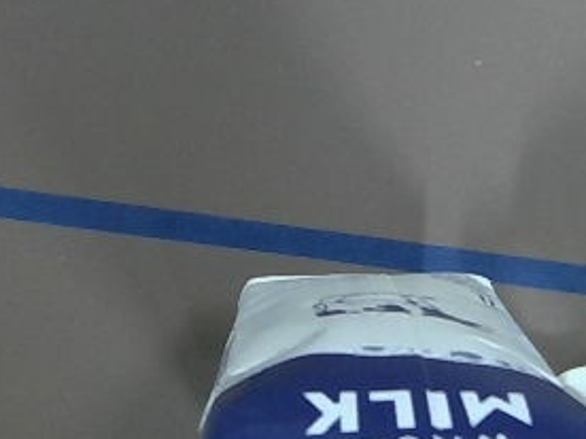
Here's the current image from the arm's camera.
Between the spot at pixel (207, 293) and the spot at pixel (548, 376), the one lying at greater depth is the spot at pixel (207, 293).
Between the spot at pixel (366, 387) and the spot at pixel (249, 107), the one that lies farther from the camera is the spot at pixel (249, 107).
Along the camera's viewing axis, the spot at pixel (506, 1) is 12.7 inches out.
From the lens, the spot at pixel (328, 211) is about 13.1 inches away.
